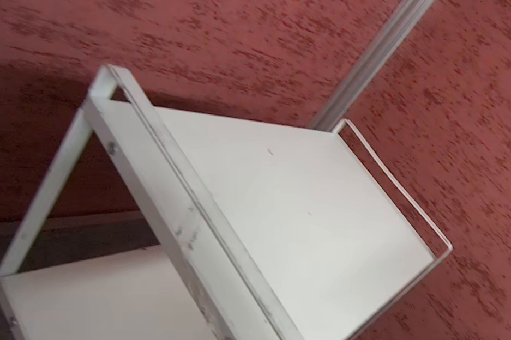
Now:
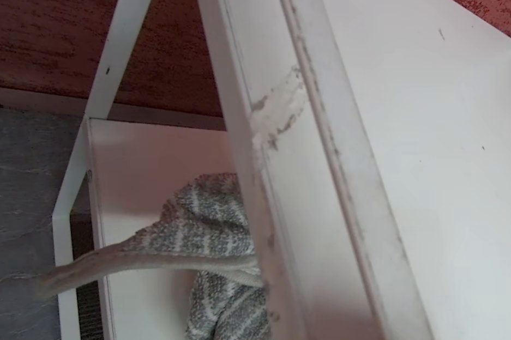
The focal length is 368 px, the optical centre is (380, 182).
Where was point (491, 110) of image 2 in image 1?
[288, 150]
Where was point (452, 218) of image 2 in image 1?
[264, 201]
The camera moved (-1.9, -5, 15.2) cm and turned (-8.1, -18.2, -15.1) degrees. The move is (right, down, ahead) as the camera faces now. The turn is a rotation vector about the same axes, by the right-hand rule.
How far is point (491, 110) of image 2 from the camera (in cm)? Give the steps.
Same point in image 1: (288, 150)
Lens distortion: small
Corrected for the turn = (288, 150) rotated by (8.1, 18.2, 15.1) degrees = (423, 90)
Parallax in x = 423 - 491 = -68 px
Pixels from centre = 423 - 380 = 43 px
Depth = (focal length * move right - pixels from centre * move ahead) / parallax = (368 * (-1.9) - 43 * 15.2) / (-68) = (-699.2 - 653.6) / (-68) = -1352.8 / (-68) = 19.9 cm
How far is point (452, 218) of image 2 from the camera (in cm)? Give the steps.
Same point in image 1: (264, 201)
Lens distortion: small
Corrected for the turn = (264, 201) rotated by (8.1, 18.2, 15.1) degrees = (389, 135)
Parallax in y = 135 - 218 = -83 px
Pixels from centre = 135 - 182 = -47 px
Depth = (focal length * move down - pixels from centre * move ahead) / parallax = (368 * (-5) - (-47) * 15.2) / (-83) = (-1840 - (-714.4)) / (-83) = -1125.6 / (-83) = 13.6 cm
